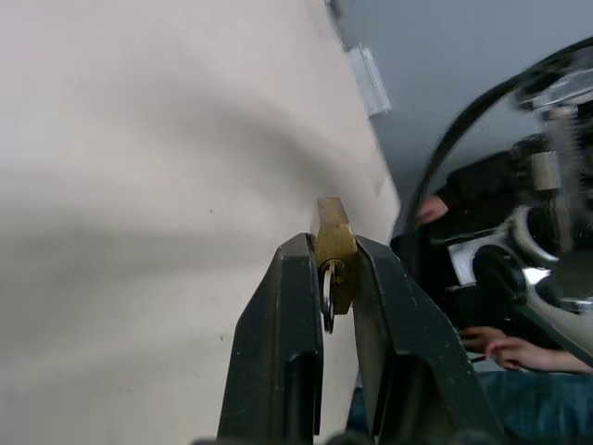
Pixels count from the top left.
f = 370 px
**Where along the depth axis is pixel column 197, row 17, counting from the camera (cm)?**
25.1 cm

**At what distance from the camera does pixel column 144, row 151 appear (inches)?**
7.0 in

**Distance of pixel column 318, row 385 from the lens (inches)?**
2.5 in

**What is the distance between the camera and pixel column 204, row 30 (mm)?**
253 mm

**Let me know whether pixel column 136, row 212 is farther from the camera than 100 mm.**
yep

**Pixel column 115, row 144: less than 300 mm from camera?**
yep

